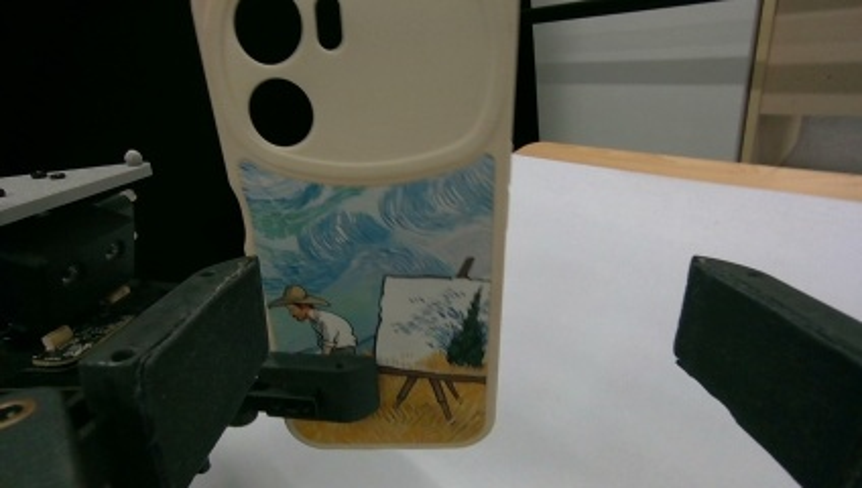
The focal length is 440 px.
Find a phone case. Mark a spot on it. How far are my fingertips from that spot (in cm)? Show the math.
Where the fingertips would meet: pixel (464, 268), depth ~ 11.2 cm
Phone case: pixel (360, 86), depth ~ 11.0 cm
Forward = object depth - fingertip depth = 11.0 - 11.2 = -0.2 cm
Right of the fingertips ~ -2.6 cm
Down from the fingertips ~ -4.6 cm
Distance = sqrt(forward**2 + right**2 + down**2) = sqrt((-0.2)**2 + (-2.6)**2 + (-4.6)**2) = 5.3 cm
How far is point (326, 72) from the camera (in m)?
0.11
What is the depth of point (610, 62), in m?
1.49
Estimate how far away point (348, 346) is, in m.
0.15
